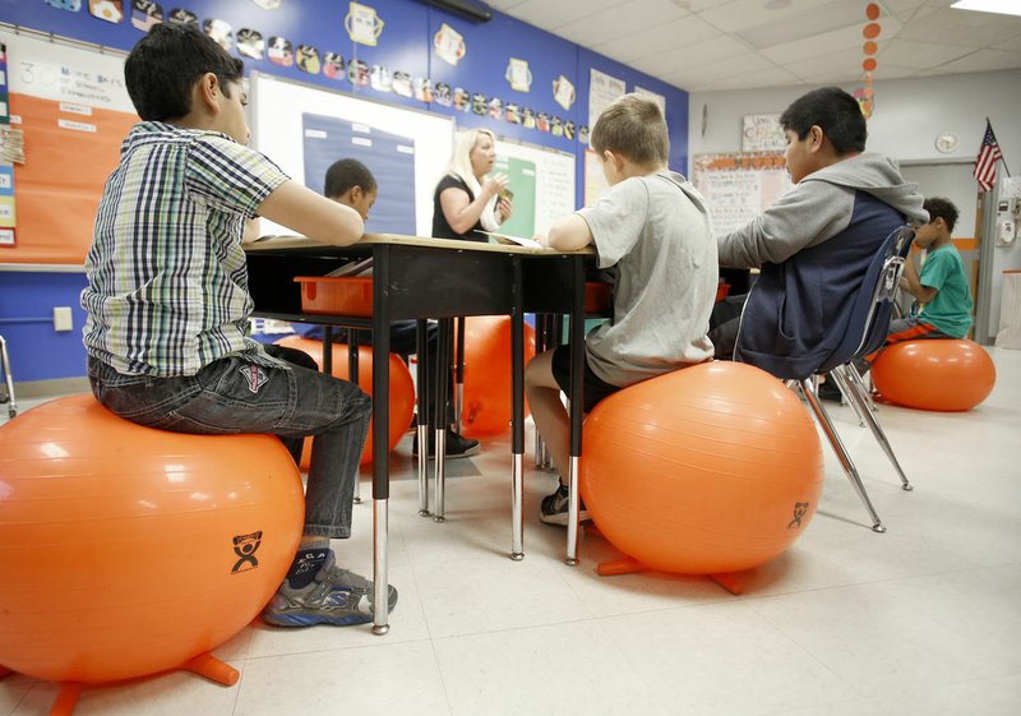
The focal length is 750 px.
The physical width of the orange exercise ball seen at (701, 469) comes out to 1.6 feet.
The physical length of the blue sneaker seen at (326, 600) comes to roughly 0.9 feet.
